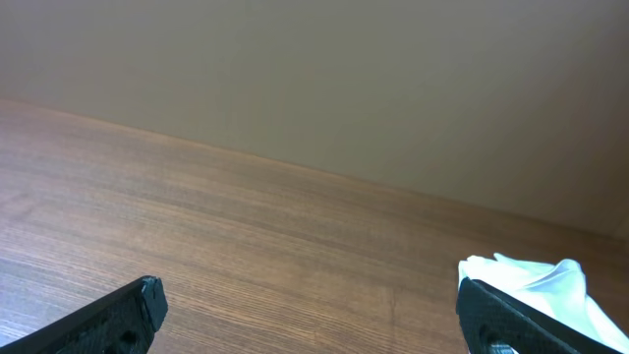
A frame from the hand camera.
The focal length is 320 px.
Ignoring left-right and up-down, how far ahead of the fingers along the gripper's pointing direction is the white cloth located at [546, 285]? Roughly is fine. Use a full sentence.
The approach-axis offset between the TCP and the white cloth located at [546, 285] is 24 cm.
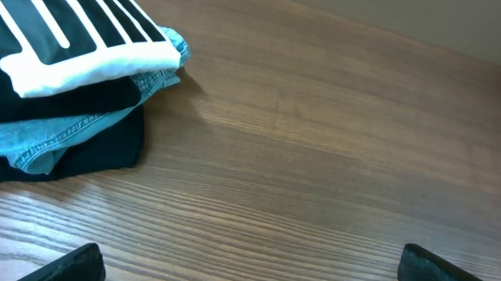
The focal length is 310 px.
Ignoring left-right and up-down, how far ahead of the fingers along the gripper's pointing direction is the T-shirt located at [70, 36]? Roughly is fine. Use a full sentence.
The approach-axis offset between the TCP and the T-shirt located at [70, 36] is 23 cm.
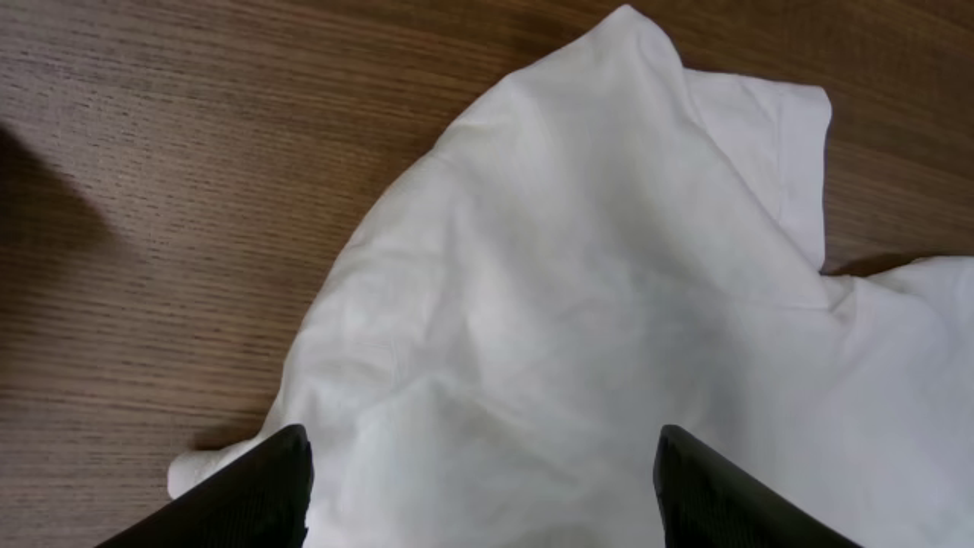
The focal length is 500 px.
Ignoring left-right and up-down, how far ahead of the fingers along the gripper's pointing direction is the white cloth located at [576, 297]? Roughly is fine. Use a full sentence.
The approach-axis offset between the TCP and the white cloth located at [576, 297] is 10 cm.
